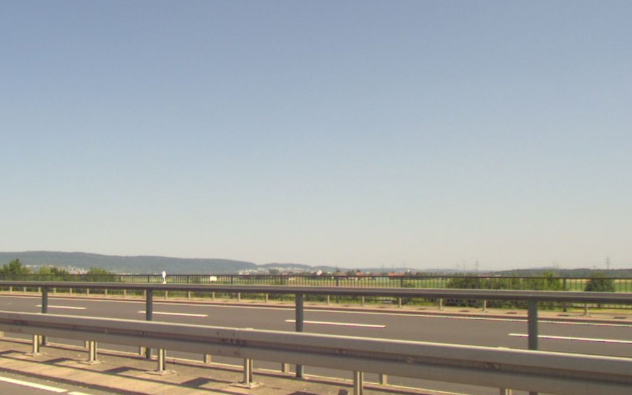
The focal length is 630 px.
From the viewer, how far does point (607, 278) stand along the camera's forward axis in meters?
19.4

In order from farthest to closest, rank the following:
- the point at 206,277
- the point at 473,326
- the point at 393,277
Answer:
the point at 206,277 → the point at 393,277 → the point at 473,326

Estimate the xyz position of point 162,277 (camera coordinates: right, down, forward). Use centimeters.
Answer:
(-667, 338, 2651)

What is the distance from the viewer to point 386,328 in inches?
658

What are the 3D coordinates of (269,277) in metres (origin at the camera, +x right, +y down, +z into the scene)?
(-1.87, 3.11, 25.04)

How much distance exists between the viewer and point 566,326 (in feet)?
56.3

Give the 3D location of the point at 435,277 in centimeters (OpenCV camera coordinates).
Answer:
(385, 266, 2186)

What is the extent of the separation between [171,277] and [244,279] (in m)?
4.04

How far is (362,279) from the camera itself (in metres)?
23.2

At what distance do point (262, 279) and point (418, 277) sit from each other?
6.39m

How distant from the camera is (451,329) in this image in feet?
53.9

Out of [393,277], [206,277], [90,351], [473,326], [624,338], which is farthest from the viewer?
[206,277]

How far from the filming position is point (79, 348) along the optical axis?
12033 millimetres

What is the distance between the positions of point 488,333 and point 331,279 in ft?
28.9

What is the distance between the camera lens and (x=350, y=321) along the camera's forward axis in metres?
18.4

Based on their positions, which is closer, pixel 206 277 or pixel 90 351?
pixel 90 351

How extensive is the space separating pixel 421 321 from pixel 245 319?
16.8 ft

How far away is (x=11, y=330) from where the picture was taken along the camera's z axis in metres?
8.45

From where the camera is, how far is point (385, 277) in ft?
74.2

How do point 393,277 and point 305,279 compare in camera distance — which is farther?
point 305,279

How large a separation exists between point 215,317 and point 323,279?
214 inches

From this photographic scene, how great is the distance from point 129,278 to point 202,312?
353 inches
